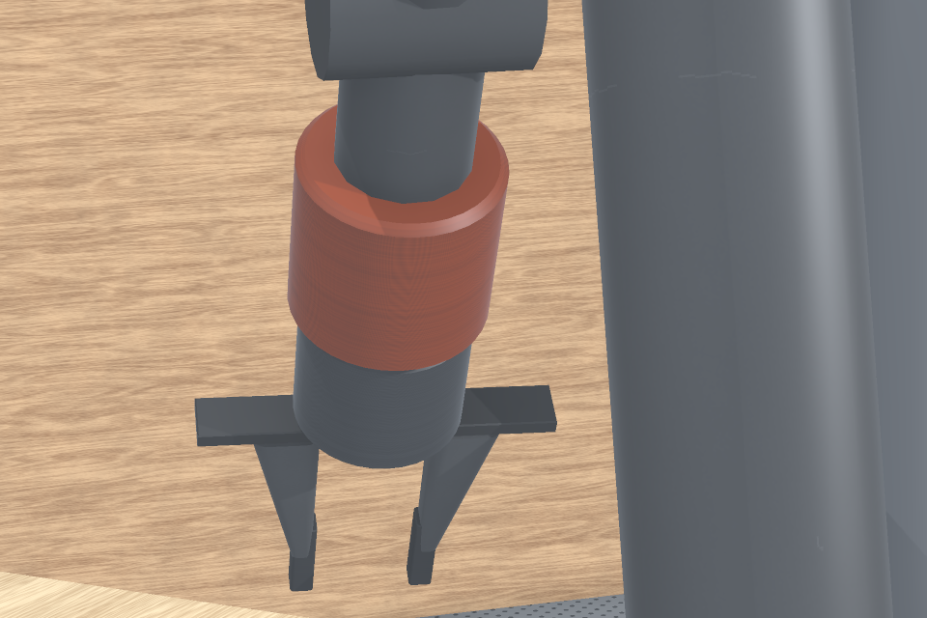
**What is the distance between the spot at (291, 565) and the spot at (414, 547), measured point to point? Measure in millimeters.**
47

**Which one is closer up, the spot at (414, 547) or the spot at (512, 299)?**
spot at (414, 547)

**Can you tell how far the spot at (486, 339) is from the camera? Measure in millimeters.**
3808

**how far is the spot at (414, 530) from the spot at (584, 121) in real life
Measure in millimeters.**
3000

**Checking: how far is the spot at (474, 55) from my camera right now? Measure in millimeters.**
622

